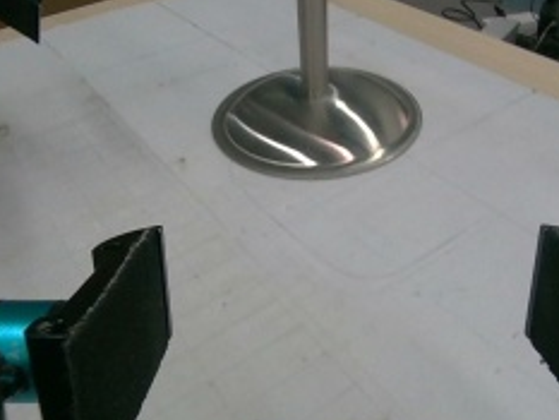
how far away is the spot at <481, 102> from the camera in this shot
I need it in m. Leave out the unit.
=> 0.376
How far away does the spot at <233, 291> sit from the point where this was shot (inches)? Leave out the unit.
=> 10.2
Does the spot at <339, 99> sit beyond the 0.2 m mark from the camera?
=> Yes.
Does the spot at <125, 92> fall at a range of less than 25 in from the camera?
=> Yes.
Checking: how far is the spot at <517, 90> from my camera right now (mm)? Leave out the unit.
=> 385
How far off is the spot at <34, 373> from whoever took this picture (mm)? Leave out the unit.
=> 66
